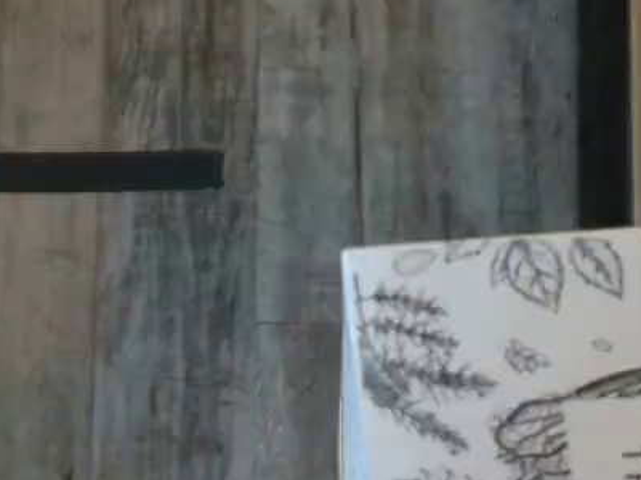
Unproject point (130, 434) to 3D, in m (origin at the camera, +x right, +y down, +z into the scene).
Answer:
(-0.084, 0.087, 0.435)

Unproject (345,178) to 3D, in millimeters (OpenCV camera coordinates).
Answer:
(12, -29, 451)

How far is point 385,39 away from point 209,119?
3.64 inches

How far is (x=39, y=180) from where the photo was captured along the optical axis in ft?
1.46

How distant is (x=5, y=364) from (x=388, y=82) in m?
0.22

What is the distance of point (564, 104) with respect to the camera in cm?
46.0

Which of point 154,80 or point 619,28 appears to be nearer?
point 619,28

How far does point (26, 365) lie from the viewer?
43.6 cm

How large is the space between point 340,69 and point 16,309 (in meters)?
0.18

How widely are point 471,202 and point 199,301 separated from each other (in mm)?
135

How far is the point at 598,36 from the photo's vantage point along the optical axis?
0.44 meters

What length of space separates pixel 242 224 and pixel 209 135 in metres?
0.04

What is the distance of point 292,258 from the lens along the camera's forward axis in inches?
17.56

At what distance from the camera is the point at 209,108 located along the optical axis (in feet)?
1.48

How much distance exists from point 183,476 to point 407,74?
0.21 meters

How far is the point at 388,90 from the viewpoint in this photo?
0.46 metres

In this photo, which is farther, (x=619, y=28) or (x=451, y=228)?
(x=451, y=228)

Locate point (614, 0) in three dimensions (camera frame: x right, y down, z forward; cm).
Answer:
(12.7, -10.4, 41.5)

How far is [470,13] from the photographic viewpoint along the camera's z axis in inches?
18.20

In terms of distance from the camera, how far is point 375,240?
44.9 centimetres
